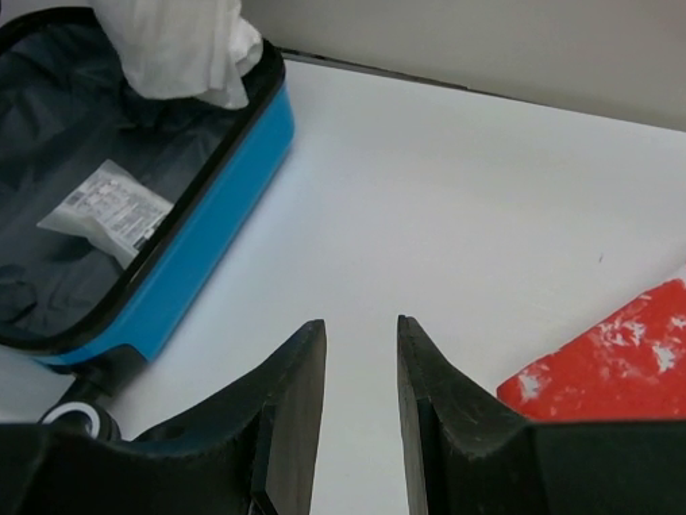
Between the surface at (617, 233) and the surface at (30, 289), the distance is 24.1 in.
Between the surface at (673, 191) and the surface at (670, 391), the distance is 10.2 in.
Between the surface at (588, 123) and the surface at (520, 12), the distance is 6.0 in.
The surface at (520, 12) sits 23.6 in from the camera.
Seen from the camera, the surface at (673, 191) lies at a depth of 21.6 in.
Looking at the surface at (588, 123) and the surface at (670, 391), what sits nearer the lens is the surface at (670, 391).
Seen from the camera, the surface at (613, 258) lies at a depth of 20.2 in.
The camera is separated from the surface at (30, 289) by 22.6 in.
